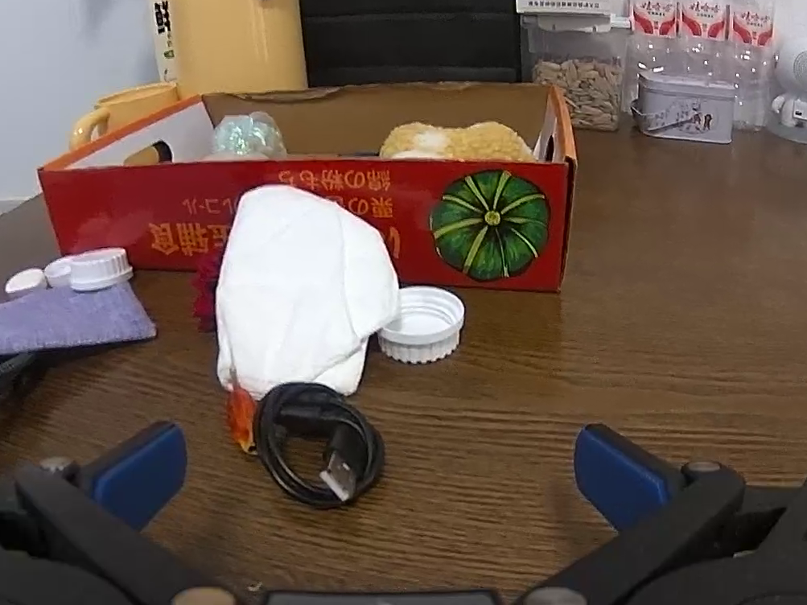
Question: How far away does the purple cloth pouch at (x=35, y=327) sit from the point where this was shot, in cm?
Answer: 27.3 centimetres.

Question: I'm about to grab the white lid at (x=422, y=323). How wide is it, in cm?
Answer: 3.0 centimetres.

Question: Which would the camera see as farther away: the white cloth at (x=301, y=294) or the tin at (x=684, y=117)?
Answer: The tin.

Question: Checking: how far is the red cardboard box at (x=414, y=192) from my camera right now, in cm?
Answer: 29.1 centimetres.

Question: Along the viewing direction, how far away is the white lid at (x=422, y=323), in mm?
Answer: 257 millimetres.

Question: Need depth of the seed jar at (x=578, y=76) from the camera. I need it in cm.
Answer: 58.5 centimetres.

